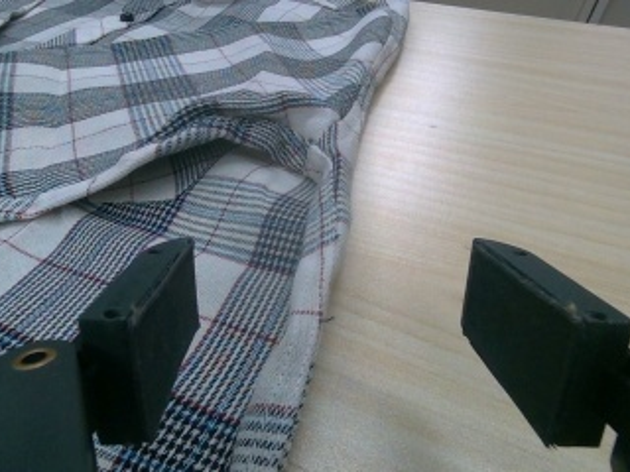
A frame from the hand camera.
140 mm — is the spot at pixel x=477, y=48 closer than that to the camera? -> Nope.
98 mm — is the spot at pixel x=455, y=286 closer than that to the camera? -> Nope.
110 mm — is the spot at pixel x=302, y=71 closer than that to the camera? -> Nope.
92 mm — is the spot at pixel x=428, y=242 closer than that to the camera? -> Nope.
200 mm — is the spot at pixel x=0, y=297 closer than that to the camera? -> Yep.
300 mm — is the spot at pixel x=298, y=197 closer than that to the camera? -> Yep.
